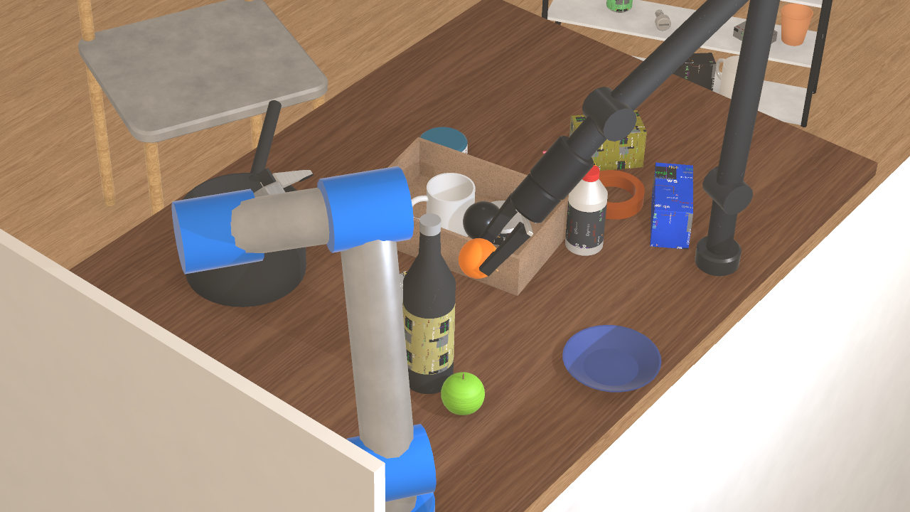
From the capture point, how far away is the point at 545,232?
287.5 cm

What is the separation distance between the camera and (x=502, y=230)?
2924 millimetres

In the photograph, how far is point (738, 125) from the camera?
273.3 centimetres

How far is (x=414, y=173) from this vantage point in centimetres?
307.4

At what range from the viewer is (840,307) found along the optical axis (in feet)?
8.406

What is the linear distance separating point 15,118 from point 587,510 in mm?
2790

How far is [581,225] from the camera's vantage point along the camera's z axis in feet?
9.510

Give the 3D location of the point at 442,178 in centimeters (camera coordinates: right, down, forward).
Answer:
(-2.0, -12.7, 296.4)

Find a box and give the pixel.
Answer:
[672, 205]

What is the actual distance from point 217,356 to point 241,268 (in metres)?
0.142

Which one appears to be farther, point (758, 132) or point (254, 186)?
point (758, 132)

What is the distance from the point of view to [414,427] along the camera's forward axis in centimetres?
242.3

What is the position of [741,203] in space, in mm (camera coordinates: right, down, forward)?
(449, -83, 2820)

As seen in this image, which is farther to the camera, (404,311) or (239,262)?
(404,311)

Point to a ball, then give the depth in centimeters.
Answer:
[478,217], 286.7 centimeters

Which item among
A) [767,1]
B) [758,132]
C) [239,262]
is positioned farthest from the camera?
[758,132]

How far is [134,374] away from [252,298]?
1.542 ft

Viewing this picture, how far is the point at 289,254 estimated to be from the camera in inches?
110.26

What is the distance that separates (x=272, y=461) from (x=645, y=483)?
0.463m
